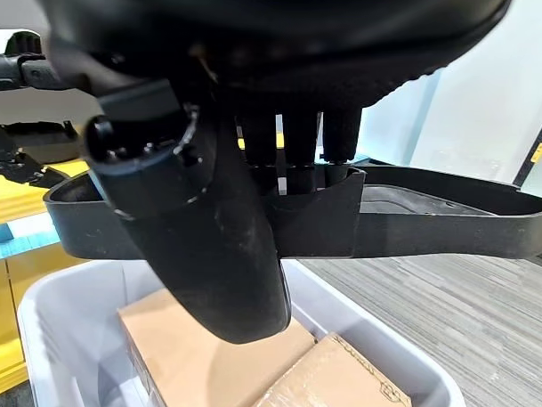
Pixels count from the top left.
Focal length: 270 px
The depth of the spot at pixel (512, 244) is 11.6 cm.
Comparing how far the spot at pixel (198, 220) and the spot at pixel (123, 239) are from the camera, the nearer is the spot at pixel (198, 220).
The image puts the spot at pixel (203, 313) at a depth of 7.9 cm.
